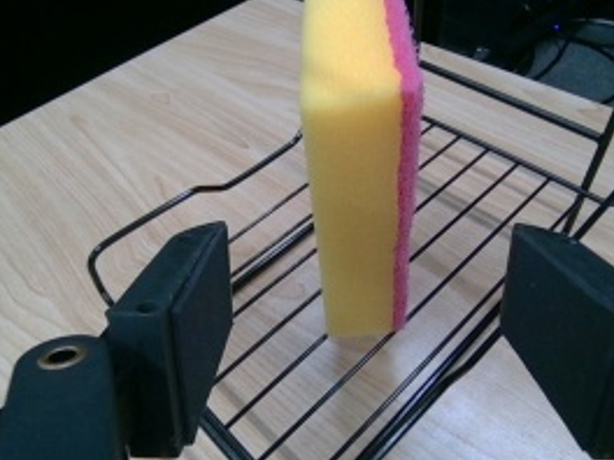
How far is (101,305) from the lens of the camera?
0.27m

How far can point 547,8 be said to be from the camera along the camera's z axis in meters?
1.49

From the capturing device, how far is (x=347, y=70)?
125 millimetres

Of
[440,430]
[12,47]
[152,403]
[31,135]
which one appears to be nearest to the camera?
[152,403]

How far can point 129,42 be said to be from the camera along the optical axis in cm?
72.9

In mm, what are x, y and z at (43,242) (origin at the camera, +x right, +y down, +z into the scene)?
(-157, 8, 308)

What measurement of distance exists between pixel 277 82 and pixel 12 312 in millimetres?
242

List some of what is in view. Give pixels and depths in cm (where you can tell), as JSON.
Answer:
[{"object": "black wire rack", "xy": [182, 203]}, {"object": "sponge", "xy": [359, 149], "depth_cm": 12.8}]

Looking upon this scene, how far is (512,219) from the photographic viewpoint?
0.892 ft

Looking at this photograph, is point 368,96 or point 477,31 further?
point 477,31

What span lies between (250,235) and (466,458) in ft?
0.53

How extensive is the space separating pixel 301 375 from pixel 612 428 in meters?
0.17

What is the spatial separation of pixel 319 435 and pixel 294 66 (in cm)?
29.7

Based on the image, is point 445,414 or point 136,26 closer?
point 445,414

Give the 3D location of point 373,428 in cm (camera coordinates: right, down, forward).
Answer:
(2.7, 8.2, 20.5)

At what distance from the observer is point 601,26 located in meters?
1.63

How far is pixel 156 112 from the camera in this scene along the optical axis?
388mm

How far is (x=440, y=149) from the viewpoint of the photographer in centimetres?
31.1
